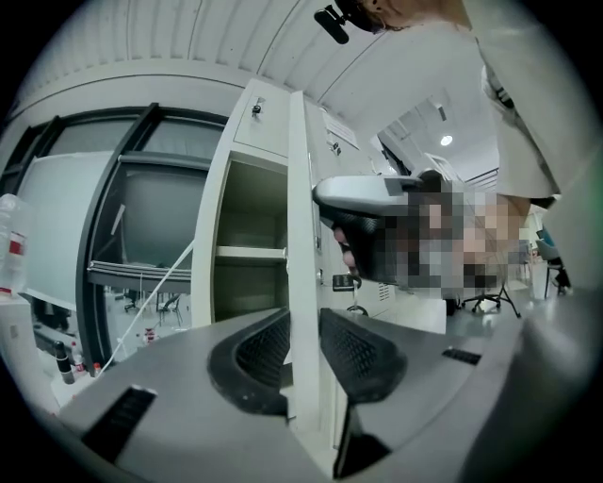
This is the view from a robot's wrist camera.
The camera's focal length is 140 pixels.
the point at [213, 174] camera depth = 24.7 cm.
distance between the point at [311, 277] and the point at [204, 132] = 173.0 cm.
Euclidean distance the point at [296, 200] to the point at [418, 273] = 13.1 cm.
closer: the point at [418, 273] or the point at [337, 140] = The point at [418, 273].
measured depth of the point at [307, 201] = 12.2 cm.
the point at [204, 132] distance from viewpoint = 103.2 cm.
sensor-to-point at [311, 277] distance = 11.1 cm.
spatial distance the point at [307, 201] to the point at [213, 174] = 24.6 cm.
